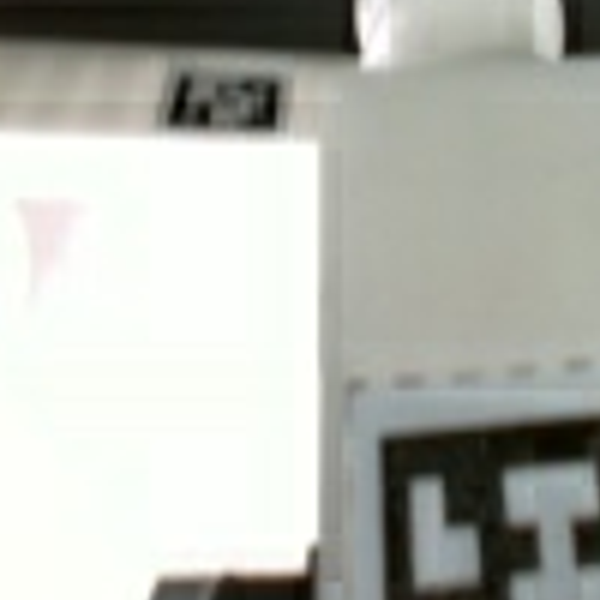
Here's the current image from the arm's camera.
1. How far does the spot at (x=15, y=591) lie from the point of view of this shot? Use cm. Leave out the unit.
22.4
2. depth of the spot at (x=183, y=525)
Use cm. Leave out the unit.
22.0
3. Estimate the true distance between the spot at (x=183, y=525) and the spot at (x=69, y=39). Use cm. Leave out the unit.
6.5
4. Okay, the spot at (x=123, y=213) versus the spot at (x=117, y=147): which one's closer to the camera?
spot at (x=117, y=147)
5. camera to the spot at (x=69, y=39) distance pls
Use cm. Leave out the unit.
19.9
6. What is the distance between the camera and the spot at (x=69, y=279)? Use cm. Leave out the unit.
20.7
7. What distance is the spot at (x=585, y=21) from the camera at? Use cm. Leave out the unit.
19.5
